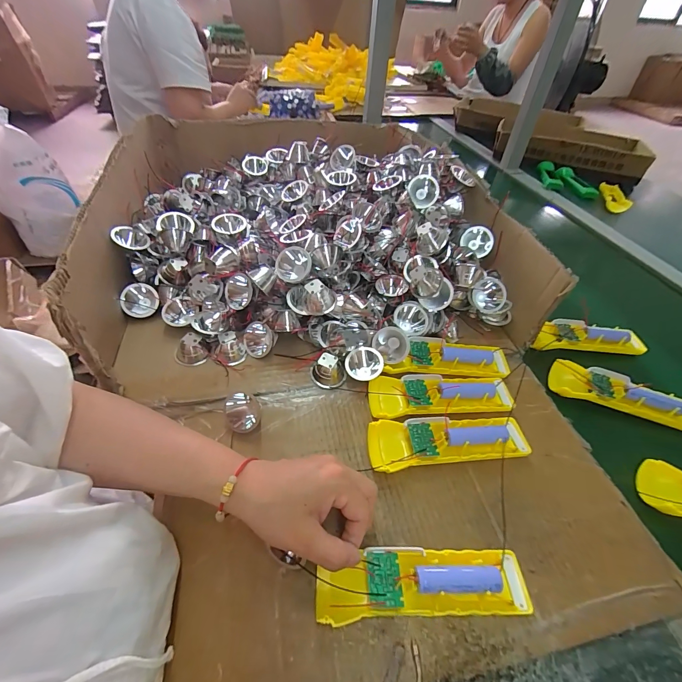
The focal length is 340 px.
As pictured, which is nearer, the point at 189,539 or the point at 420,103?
the point at 189,539

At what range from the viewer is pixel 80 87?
1634mm

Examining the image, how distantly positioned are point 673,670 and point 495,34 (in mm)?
1634

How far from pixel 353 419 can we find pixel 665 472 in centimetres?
30.5

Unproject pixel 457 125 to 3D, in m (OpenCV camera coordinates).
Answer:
(0.351, -0.649, 1.026)

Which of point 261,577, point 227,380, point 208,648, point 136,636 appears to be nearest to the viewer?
point 136,636

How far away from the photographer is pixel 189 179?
565mm

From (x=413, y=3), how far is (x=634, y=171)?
56.95 inches

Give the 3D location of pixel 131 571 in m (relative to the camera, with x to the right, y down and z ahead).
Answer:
(-0.130, 0.143, 0.211)

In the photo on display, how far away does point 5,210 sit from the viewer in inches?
42.25

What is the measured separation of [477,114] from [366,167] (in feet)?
2.302

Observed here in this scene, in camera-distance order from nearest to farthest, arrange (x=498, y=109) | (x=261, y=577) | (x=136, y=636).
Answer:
(x=136, y=636)
(x=261, y=577)
(x=498, y=109)

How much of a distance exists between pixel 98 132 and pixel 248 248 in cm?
197.6

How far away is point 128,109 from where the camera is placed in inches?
28.73

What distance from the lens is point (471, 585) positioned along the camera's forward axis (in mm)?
250

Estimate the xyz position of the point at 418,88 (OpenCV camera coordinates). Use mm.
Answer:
(277, -897, 1210)

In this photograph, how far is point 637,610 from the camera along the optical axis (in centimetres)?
25.8

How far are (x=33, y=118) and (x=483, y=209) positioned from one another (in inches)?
85.18

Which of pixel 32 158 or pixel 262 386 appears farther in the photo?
pixel 32 158

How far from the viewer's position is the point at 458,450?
12.99 inches

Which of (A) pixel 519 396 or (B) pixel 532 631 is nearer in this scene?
(B) pixel 532 631

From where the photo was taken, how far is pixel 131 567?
213mm

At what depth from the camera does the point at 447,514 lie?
0.312 m
